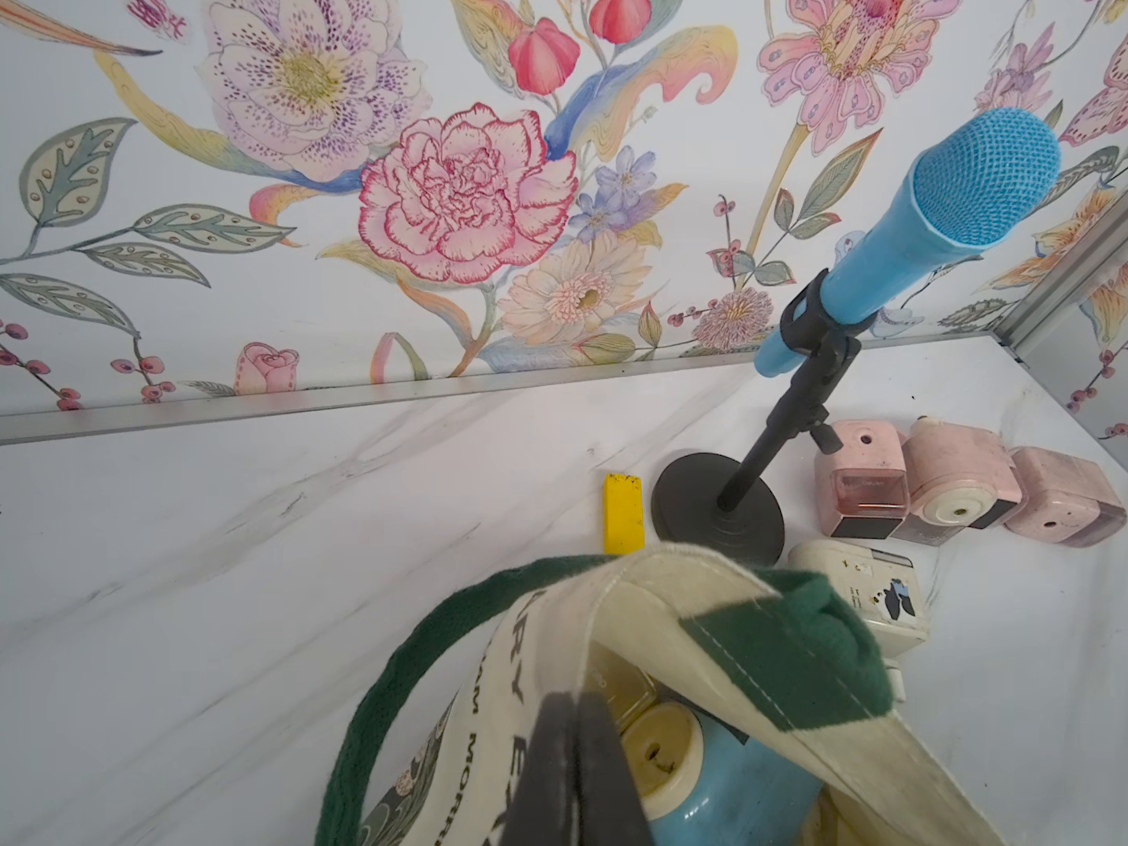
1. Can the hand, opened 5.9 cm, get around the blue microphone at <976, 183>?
yes
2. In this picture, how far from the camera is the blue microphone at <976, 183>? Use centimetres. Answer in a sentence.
In this image, the depth of the blue microphone at <976, 183> is roughly 21.2 cm.
